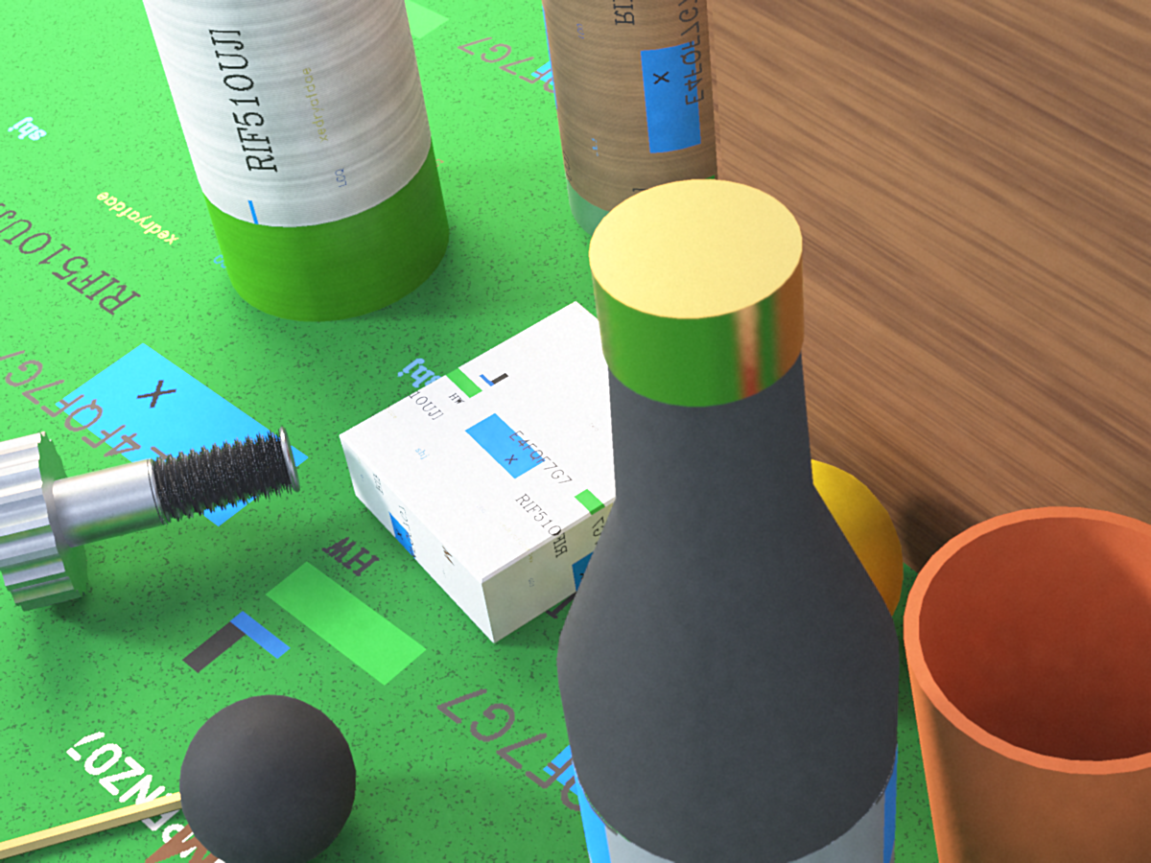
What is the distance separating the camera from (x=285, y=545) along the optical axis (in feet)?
1.808

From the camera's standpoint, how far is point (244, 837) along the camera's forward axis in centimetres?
44.8

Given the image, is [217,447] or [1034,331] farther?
[217,447]

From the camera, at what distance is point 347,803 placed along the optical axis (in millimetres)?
461

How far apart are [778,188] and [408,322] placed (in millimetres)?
175

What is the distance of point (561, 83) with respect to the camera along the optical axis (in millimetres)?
597

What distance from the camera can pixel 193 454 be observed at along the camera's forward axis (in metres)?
0.535

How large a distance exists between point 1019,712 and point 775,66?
163 millimetres

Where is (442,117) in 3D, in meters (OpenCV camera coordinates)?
(-0.048, -0.114, 0.689)

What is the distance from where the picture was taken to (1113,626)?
425 millimetres

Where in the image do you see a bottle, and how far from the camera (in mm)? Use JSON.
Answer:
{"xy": [721, 565], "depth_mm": 294}

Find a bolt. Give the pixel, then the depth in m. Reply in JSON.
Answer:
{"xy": [115, 503], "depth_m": 0.527}

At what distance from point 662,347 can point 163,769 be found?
0.929 feet

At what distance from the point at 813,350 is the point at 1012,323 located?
8.3cm

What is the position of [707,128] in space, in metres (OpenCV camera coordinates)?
(0.041, -0.094, 0.593)

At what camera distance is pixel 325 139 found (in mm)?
568

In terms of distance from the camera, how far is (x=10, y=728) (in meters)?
0.515

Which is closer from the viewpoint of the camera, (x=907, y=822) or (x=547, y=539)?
(x=907, y=822)

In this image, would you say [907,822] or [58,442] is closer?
[907,822]
